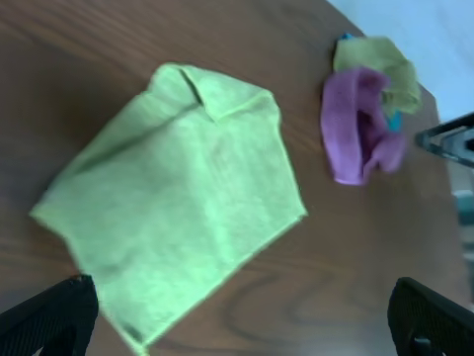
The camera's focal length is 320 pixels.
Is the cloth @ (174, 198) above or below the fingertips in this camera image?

In the camera image, the cloth @ (174, 198) is above the fingertips.

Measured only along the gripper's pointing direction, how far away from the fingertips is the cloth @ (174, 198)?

8.0 in more.

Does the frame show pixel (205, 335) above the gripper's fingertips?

No.

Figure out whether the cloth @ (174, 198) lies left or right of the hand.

Left, no doubt.

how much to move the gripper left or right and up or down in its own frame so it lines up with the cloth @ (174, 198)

Shift 2.5 in to the left and 3.3 in down.

